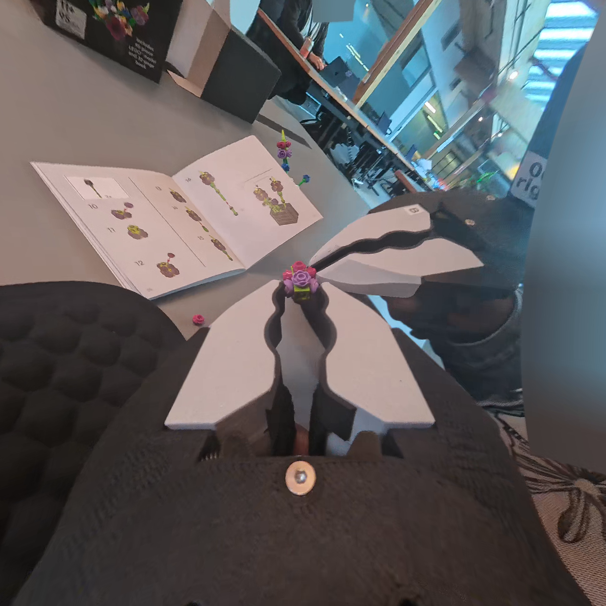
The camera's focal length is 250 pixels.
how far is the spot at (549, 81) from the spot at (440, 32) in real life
206.8 cm
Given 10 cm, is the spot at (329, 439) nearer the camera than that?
no
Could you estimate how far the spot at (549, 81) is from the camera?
433.2 cm
